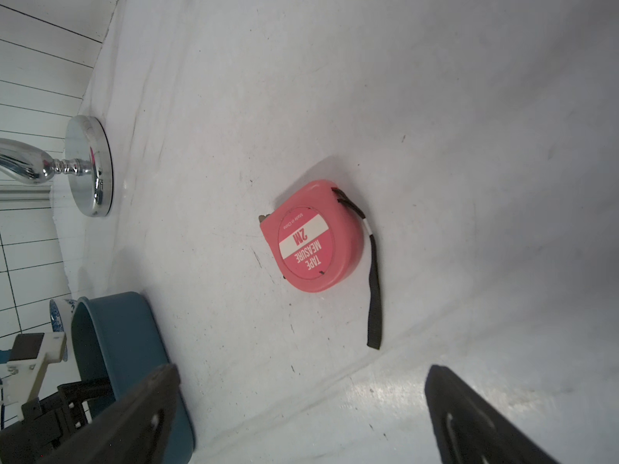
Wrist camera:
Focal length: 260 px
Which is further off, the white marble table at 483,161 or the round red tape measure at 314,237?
the round red tape measure

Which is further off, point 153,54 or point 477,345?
point 153,54

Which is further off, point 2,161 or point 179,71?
point 2,161

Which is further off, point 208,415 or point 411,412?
point 208,415

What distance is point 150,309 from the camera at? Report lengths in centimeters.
approx. 35.3 centimeters

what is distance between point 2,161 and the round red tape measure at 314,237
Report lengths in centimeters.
approx. 44.9 centimeters

